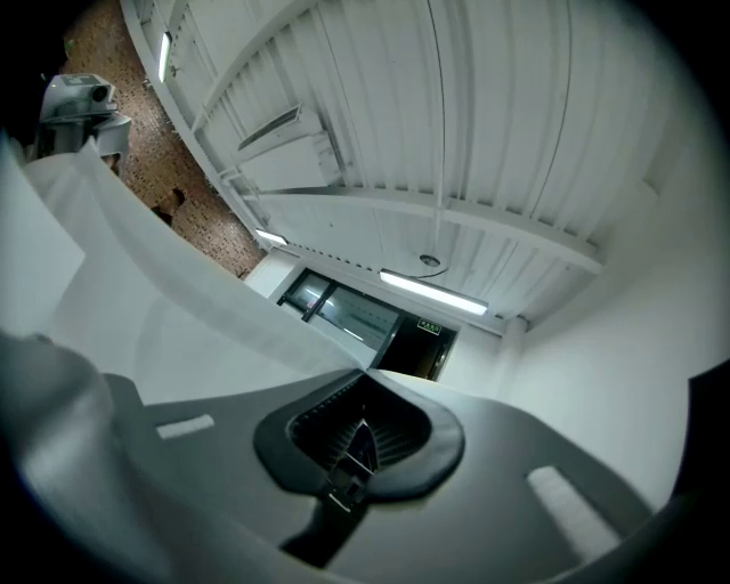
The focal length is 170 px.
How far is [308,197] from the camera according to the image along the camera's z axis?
6.471 ft

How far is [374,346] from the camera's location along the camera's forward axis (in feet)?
9.070

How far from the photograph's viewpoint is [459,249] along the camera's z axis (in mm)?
1659

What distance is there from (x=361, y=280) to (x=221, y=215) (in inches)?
139.25

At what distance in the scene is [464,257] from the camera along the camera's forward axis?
1691 millimetres

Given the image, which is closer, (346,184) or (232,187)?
(346,184)

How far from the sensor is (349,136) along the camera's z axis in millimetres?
1244

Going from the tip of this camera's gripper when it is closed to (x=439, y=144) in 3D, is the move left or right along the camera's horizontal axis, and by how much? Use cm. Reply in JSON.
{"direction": "right", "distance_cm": 51.7}

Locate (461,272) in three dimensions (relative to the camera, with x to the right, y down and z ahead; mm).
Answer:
(1126, -169, 1894)

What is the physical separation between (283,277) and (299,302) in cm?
71.5

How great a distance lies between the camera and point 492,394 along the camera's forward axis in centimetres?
154.2

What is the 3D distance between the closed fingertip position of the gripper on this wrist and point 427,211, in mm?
1451

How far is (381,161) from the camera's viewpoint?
4.366 feet

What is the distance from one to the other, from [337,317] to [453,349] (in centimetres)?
209.6

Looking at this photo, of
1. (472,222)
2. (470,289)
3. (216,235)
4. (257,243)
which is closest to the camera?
(472,222)

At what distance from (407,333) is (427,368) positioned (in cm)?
64.9

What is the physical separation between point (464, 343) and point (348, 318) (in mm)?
2004

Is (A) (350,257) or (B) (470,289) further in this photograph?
(A) (350,257)

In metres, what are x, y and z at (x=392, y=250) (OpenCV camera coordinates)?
(0.358, -0.488, 2.293)

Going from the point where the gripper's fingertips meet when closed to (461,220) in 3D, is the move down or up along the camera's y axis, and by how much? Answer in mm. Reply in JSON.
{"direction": "up", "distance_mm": 562}

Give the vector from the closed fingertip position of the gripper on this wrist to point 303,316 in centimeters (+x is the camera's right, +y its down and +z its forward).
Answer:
(-126.2, 56.2, 324.5)

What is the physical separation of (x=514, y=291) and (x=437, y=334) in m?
1.207

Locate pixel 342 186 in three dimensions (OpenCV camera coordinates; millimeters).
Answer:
(-270, -1134, 1789)

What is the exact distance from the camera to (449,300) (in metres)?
1.661

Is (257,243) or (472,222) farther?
(257,243)

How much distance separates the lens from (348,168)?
5.094ft

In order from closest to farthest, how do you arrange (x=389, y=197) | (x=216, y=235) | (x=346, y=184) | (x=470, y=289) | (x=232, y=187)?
1. (x=389, y=197)
2. (x=346, y=184)
3. (x=470, y=289)
4. (x=232, y=187)
5. (x=216, y=235)
